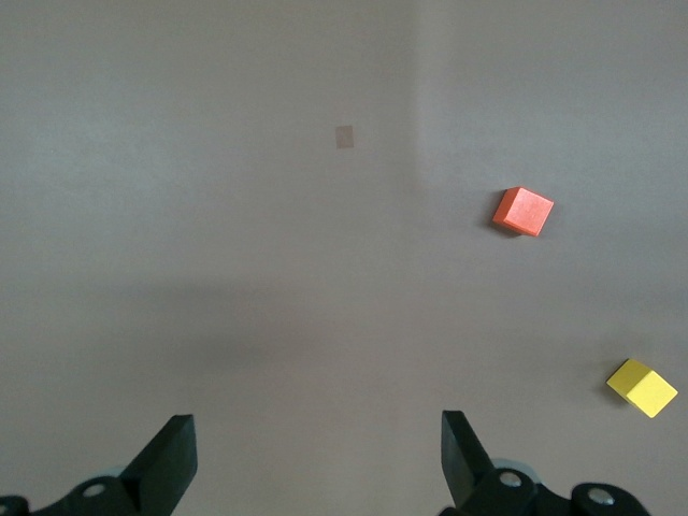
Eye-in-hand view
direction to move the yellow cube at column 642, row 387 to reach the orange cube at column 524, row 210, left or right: left
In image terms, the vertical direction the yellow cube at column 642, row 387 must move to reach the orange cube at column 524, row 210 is up.
